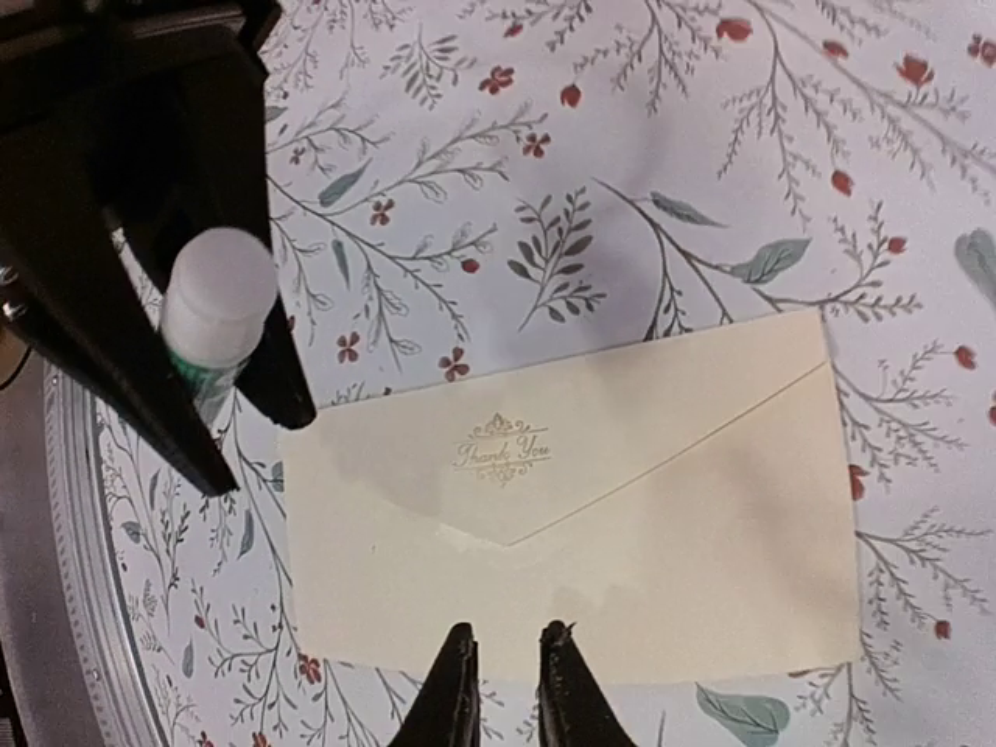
### If the gripper's shell got scuffed by the envelope seen at (648, 494), which side, right or left in the camera's view, would the scuff least likely be on?
left

### Should the operator aim the camera further right or left to push the envelope seen at (648, 494) out of the frame sooner?
left

### Suppose we store range-from-camera for the envelope seen at (648, 494) and the small white cap seen at (220, 302). Which gets the minimum of the two ranges, the small white cap seen at (220, 302) or the envelope seen at (648, 494)?
the small white cap

### If the envelope seen at (648, 494) and the small white cap seen at (220, 302) were slid sideways until both sat on one line of sight from the camera, which would block the view of the other, the small white cap seen at (220, 302) or the envelope seen at (648, 494)?
the small white cap

### Would the small white cap seen at (220, 302) sit on the right once the photo is rotated through 180 degrees?
yes

